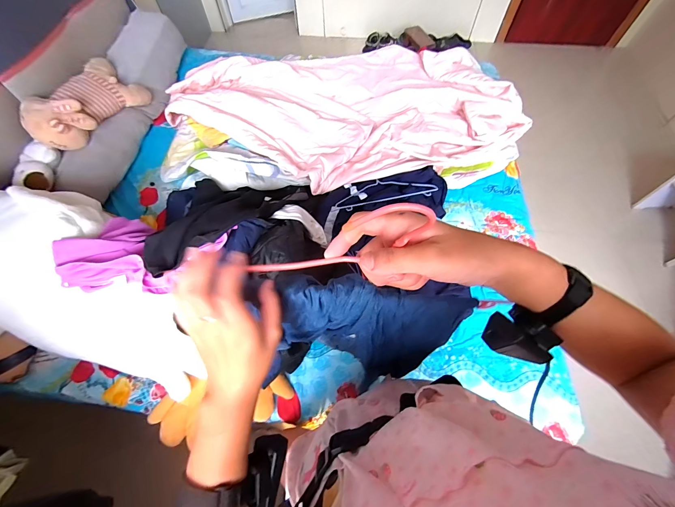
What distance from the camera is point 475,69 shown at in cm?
142.1

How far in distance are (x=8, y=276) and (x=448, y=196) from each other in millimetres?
1487

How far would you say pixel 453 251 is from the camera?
22.0 centimetres

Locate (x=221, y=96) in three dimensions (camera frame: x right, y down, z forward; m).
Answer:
(-0.506, -0.684, 1.302)

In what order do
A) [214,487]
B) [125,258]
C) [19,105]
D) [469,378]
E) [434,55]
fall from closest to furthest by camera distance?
1. [214,487]
2. [125,258]
3. [469,378]
4. [19,105]
5. [434,55]

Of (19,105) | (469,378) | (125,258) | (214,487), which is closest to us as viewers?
(214,487)

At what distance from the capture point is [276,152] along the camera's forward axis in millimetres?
1204

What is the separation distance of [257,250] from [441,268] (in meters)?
0.63

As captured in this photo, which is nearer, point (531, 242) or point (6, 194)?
point (6, 194)

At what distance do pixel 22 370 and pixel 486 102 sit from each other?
192.6cm

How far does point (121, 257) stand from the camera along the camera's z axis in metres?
0.84

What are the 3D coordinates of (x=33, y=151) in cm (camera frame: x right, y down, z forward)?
(-108.6, -36.5, 107.0)

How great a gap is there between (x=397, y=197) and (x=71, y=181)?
1254 millimetres

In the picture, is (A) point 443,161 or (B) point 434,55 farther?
(B) point 434,55

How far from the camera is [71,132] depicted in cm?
110.2

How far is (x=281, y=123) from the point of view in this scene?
1282mm

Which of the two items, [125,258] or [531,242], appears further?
[531,242]

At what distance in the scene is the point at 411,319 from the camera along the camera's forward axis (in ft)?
1.28

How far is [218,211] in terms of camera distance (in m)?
0.85

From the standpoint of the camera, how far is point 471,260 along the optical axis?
22.0 centimetres

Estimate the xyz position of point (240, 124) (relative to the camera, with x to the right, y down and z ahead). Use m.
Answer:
(-0.415, -0.549, 1.278)

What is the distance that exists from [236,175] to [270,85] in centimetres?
59.2

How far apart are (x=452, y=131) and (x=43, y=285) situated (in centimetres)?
152.8
